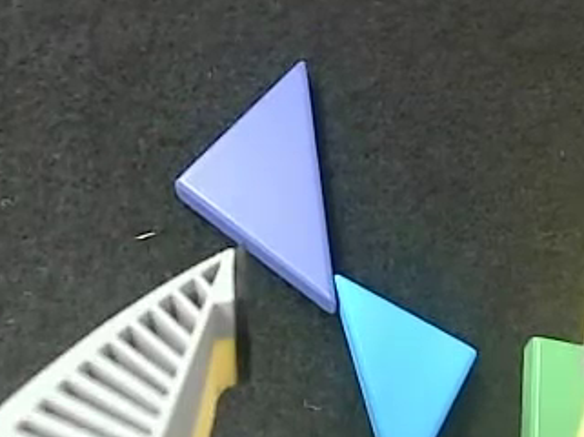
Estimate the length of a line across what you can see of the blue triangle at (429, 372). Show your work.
Physical size ~ 2.5 cm
Opposite edges: (360, 392), (476, 359)
Apparent size = sqrt((476 - 360)**2 + (392 - 359)**2) = 121 px
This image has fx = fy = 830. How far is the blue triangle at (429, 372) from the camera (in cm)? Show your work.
Distance from the camera = focal length * physical size / apparent size = 830 * 2.5 / 121 = 17.1 cm
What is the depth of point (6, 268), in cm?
19.3
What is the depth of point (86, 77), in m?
0.219
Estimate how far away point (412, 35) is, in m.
0.225
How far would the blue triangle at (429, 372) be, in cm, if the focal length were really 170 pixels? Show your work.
Distance from the camera = focal length * physical size / apparent size = 170 * 2.5 / 121 = 3.5 cm
